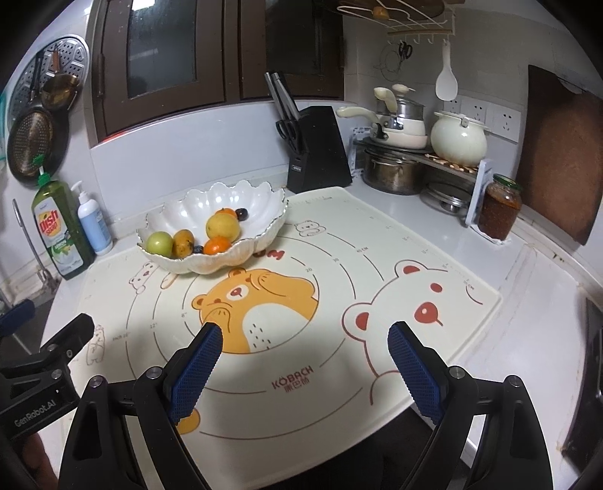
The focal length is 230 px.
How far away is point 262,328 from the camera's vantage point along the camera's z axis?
10.53 inches

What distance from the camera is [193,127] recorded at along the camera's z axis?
1.457ft

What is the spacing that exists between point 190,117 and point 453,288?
63.9 cm

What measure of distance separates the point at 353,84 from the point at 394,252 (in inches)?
23.57

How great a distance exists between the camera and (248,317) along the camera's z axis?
0.28 m

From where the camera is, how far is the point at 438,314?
0.27 metres

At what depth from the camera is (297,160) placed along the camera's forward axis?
1.820ft

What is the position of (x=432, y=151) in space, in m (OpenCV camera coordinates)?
(0.351, -0.297, 0.519)

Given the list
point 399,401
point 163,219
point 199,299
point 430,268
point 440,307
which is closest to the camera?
point 399,401

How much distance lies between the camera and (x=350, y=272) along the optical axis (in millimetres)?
345

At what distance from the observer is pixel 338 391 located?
0.663 feet

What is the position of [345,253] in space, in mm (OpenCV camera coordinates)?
(69, -11, 385)

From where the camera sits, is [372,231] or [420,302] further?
[372,231]

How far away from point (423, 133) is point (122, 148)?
2.533ft

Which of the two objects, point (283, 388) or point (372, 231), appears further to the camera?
point (372, 231)

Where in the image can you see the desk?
(527, 301)

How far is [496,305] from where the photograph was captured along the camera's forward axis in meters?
0.27

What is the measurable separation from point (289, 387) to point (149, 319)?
220mm
